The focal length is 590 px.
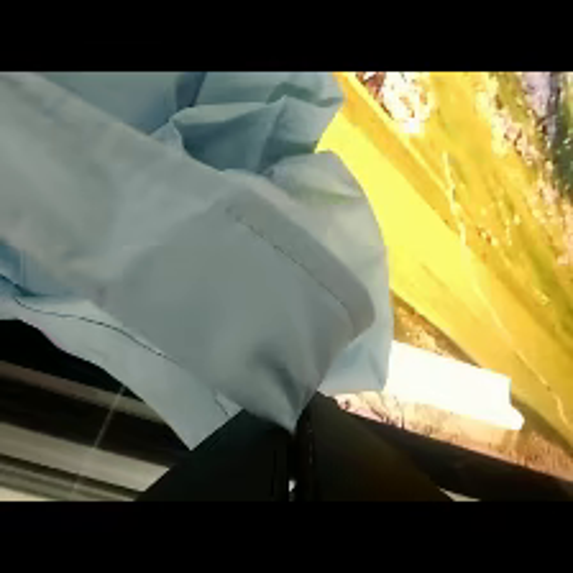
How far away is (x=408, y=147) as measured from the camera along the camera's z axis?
15.05 inches

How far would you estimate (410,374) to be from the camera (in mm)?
433

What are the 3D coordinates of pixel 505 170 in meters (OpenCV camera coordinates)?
(0.168, -0.098, 0.390)

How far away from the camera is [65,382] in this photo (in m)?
0.43

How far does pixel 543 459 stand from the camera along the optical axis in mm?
460

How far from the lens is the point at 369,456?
0.405ft

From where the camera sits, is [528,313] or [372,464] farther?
[528,313]

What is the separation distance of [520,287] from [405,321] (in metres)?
0.08

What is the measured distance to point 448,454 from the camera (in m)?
0.46

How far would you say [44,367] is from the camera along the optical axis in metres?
0.43

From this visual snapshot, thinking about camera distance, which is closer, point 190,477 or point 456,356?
point 190,477

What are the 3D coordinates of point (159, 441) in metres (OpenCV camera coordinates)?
(-0.070, 0.093, 0.445)

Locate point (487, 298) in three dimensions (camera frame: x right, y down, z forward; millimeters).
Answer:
(167, -15, 416)

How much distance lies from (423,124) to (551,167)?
92 mm

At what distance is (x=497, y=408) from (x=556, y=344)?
0.206ft

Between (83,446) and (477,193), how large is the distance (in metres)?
0.34

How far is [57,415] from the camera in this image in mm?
437

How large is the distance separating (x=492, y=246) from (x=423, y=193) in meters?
0.06

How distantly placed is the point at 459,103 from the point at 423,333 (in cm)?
15.6

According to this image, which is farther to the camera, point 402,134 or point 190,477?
point 402,134

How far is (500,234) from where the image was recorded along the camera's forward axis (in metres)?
0.40
